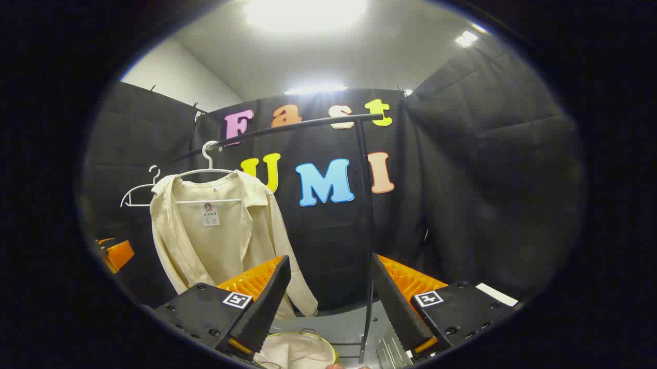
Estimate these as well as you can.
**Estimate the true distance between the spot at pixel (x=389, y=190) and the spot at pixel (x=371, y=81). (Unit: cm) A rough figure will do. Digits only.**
269

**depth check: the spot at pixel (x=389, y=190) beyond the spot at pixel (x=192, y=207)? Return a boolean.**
true

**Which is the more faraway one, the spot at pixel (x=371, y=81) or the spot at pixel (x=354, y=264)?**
spot at pixel (x=371, y=81)

